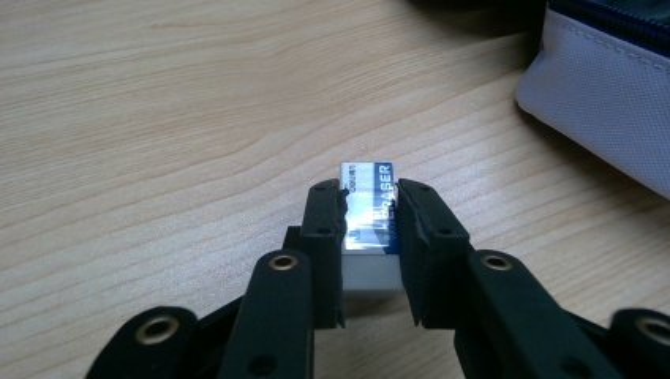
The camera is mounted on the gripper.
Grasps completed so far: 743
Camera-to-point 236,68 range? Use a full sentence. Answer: From the viewpoint of this photo, point 236,68 is 6.2 in away.
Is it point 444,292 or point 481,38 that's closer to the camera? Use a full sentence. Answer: Comparing point 444,292 with point 481,38, the nearer to the camera is point 444,292.
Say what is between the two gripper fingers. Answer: An eraser
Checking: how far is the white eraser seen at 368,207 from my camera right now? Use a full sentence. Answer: The distance between the camera and the white eraser seen at 368,207 comes out to 3.8 in.
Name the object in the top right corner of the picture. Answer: It is a light greyish fabric pouch or bag with a dark zip edge.
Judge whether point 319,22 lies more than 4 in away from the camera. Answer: yes
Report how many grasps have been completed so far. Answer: 743 grasps
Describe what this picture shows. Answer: A black two-fingered gripper is closed around a small eraser in a blue and white sleeve on a light wooden surface, with part of a fabric pouch nearby.
